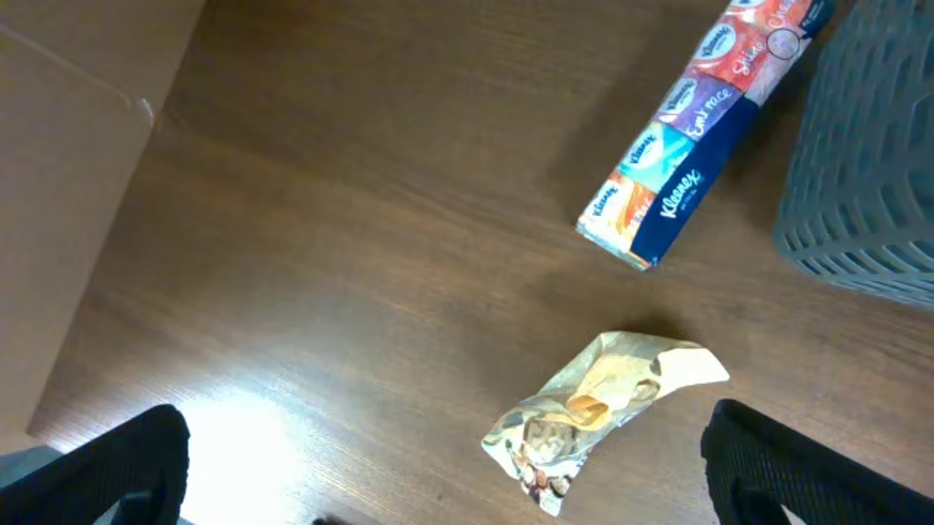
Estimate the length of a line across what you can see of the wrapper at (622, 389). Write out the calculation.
Actual span ≈ 17.1 cm
Endpoints: (513, 476), (682, 342)
Span in the image = √((682 - 513)² + (476 - 342)²) = 216 px
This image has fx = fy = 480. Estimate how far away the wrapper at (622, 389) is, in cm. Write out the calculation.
Depth = focal length × actual span / span in the image = 480 × 17.1 / 216 = 38.0 cm
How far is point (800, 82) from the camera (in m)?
0.43
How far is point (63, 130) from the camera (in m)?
0.47
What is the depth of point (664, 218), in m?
0.38
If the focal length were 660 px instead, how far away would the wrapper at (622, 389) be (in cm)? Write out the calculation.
Depth = focal length × actual span / span in the image = 660 × 17.1 / 216 = 52.3 cm
